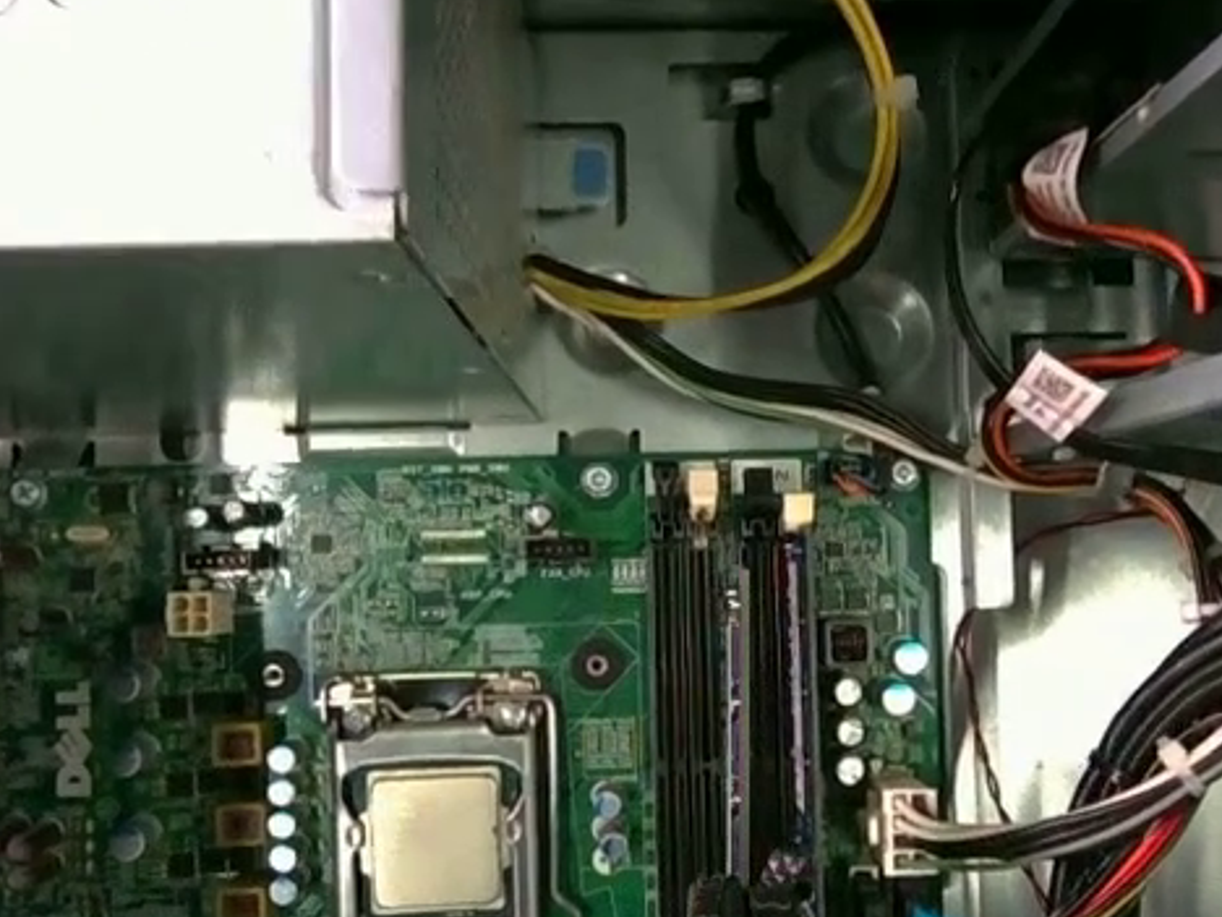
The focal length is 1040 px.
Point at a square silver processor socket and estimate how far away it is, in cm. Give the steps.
Position in the image: (434, 821)
Edge pixels: (428, 768), (434, 912)
Apparent span = √((434 − 428)² + (912 − 768)²) = 144 px
Physical span ≈ 3.3 cm
Depth = focal length × physical span / apparent span = 1040 × 3.3 / 144 = 23.8 cm
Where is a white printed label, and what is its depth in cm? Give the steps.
Position in the image: (1048, 395)
Edge pixels: (1021, 372), (1087, 420)
Apparent span = √((1087 − 1021)² + (420 − 372)²) = 82 px
Physical span ≈ 1.4 cm
Depth = focal length × physical span / apparent span = 1040 × 1.4 / 82 = 17.8 cm
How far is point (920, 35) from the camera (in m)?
0.257
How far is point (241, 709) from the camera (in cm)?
23.9
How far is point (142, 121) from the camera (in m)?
0.103
